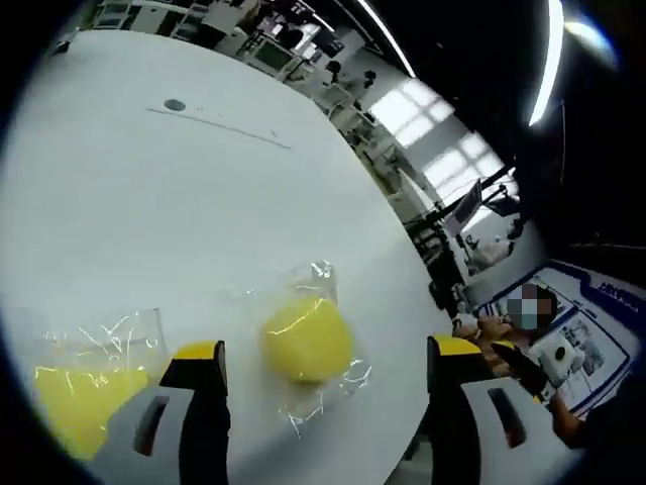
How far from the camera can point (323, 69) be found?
2.120 meters

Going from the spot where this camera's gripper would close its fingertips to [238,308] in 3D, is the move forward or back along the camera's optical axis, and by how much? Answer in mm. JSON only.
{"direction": "forward", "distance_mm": 40}

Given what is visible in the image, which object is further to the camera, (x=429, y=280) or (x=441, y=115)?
(x=441, y=115)

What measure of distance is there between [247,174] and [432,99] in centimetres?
550.7

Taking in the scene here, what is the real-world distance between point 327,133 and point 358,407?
75.9 centimetres

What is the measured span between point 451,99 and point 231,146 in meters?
5.325

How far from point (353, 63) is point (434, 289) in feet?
21.784

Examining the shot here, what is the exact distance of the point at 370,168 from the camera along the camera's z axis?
4.484 meters

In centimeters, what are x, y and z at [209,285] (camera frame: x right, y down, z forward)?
(-9.7, 3.5, 15.6)

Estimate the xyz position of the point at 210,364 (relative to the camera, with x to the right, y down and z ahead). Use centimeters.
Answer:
(-4.9, 5.1, 7.0)

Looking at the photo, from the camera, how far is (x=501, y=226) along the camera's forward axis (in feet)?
10.637

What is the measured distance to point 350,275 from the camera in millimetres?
314

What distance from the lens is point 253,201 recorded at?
24.9 cm

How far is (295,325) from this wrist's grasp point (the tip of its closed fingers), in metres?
0.034

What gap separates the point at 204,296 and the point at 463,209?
0.889 meters

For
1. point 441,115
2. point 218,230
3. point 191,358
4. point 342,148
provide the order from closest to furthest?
1. point 191,358
2. point 218,230
3. point 342,148
4. point 441,115

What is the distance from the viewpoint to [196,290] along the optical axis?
14.4cm

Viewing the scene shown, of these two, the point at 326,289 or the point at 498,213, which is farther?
the point at 498,213

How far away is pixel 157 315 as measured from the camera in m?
0.110

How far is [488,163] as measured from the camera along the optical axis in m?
3.390

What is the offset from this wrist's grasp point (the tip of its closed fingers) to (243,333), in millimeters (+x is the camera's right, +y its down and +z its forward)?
(-66, 25, 31)

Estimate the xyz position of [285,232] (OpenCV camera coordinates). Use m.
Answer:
(-0.051, -0.012, 0.260)

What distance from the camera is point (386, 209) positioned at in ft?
2.168

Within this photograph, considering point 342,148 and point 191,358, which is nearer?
point 191,358

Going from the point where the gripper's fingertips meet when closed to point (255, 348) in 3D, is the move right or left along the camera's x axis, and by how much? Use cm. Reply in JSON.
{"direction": "left", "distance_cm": 5.6}

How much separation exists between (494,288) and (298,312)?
4578mm

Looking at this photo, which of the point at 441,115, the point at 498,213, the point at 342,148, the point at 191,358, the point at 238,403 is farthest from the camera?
the point at 441,115
